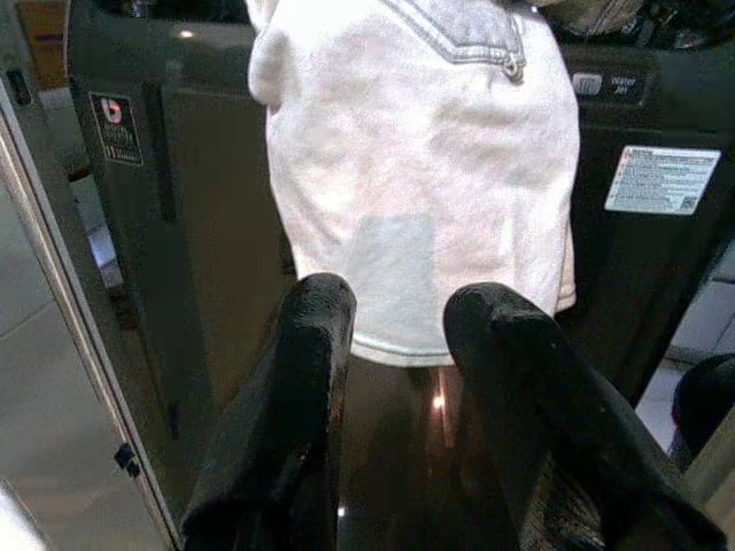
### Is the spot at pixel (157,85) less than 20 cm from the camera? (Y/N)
N

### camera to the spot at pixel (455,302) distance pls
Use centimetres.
Looking through the camera, the spot at pixel (455,302) is about 10.5 cm away.

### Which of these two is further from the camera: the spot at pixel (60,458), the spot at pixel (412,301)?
Between the spot at pixel (60,458) and the spot at pixel (412,301), the object deeper in the scene is the spot at pixel (60,458).

